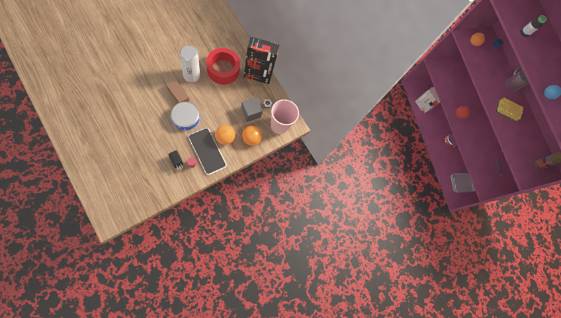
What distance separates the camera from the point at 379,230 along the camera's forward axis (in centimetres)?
204.3

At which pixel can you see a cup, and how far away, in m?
[283, 116], 1.158 m

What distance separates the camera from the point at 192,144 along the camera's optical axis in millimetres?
1089

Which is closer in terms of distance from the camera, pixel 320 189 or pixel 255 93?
pixel 255 93

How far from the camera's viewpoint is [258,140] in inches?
43.18

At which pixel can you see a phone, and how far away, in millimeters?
(207, 151), 1091 millimeters

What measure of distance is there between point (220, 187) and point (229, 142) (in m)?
0.922

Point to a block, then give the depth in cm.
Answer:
(177, 91), 111.3 cm

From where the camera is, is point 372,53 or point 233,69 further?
point 372,53

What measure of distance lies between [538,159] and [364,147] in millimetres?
865

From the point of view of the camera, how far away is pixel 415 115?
2.303 meters

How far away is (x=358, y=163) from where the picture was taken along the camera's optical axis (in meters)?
2.148

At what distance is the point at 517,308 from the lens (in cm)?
204.0

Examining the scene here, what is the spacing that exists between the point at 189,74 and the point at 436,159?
1705 millimetres

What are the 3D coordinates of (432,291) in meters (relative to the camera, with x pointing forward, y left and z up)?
(1.988, -0.849, -0.739)

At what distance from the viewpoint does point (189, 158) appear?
1.053 metres

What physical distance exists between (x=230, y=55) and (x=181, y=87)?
19.2 centimetres

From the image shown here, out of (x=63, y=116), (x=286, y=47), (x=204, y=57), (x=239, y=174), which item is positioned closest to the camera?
(x=63, y=116)

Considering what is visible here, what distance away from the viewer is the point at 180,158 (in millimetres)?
1046

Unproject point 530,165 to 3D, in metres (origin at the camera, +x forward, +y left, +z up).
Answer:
(1.689, -1.182, -0.033)
